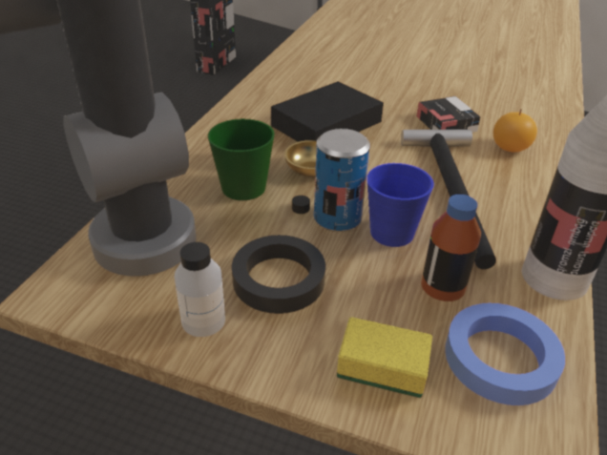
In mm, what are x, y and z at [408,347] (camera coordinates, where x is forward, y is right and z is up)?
(566, 102, -118)

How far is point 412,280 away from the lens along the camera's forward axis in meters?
0.690

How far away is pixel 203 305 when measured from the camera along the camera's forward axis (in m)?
0.585

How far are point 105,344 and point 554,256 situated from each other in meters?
0.499

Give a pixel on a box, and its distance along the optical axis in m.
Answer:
(325, 112), 0.944 m

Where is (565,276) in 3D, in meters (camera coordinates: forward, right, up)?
(0.650, 0.293, -0.054)

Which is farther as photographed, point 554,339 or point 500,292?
point 500,292

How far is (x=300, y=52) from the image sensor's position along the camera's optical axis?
4.081 feet

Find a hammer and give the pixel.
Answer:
[451, 174]

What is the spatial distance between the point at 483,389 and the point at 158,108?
443 millimetres

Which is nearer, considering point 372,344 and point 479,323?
point 372,344

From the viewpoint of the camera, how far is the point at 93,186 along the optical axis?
60.1 centimetres

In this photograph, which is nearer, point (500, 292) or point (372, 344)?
point (372, 344)

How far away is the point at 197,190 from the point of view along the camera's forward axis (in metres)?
0.828

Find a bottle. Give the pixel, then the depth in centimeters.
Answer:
(596, 176), 57.1 centimeters

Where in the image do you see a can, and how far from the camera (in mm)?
[340, 179], 704 mm

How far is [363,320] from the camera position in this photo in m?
0.592

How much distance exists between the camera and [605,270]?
1.996 metres

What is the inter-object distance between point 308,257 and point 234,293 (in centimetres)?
9.8

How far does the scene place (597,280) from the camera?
1.954 meters

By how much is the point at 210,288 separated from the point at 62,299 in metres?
0.200
